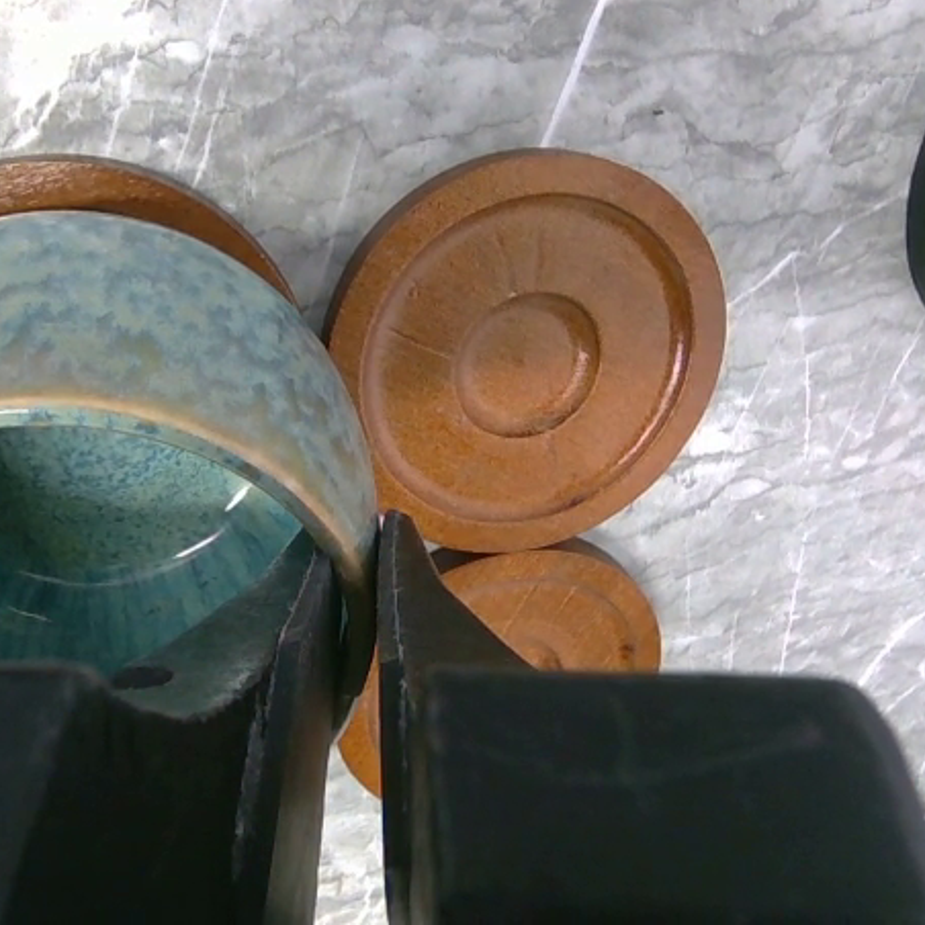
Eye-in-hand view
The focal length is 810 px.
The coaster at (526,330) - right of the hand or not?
yep
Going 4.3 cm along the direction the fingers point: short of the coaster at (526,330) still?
yep
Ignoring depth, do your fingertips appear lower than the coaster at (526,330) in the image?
yep
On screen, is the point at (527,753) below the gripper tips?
yep
